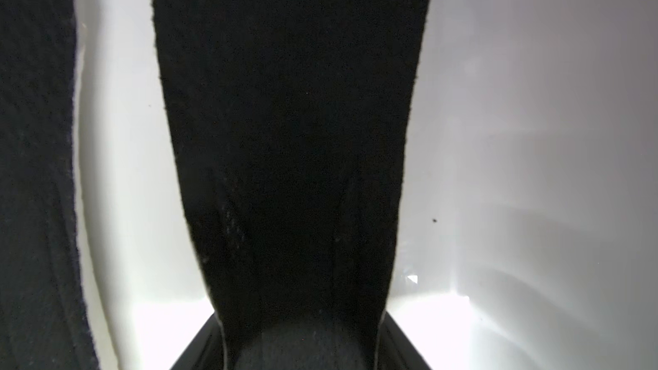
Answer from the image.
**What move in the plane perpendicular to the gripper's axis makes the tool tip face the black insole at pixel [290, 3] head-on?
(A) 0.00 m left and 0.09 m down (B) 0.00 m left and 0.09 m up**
(B) 0.00 m left and 0.09 m up

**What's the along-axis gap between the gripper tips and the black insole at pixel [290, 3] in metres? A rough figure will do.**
0.03 m

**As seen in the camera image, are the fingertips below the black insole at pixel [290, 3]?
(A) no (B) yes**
(B) yes

